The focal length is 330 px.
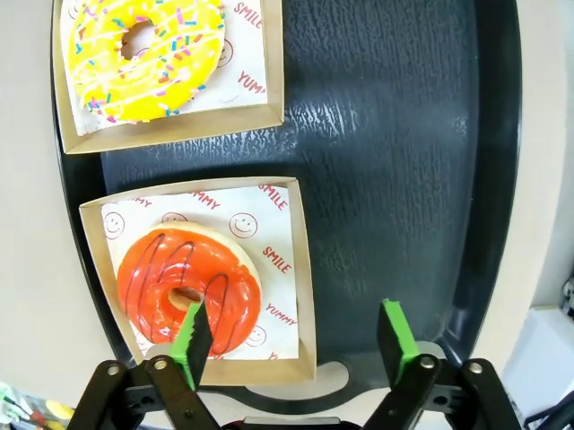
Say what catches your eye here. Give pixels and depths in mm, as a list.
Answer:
- red donut (184, 285): 163 mm
- yellow donut (148, 54): 134 mm

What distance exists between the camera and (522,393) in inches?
50.60

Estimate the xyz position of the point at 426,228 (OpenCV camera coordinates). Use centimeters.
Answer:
(9.2, 0.4, 20.9)

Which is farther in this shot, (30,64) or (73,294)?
(73,294)

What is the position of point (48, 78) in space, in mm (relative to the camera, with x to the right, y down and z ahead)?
(-168, -100, 165)

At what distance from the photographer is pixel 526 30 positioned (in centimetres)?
16.1

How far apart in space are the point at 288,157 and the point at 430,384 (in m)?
0.14

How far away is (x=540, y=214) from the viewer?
211 millimetres

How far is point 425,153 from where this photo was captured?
191 millimetres

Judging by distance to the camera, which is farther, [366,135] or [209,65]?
[366,135]

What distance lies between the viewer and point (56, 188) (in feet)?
0.64

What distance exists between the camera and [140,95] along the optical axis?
0.459 feet

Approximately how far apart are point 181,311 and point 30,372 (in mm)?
314

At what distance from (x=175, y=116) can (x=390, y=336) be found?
156mm

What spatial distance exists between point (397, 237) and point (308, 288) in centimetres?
7.1

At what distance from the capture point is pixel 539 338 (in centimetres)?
123.9

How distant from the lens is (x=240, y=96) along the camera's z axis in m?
0.17

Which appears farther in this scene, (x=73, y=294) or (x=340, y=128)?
(x=73, y=294)
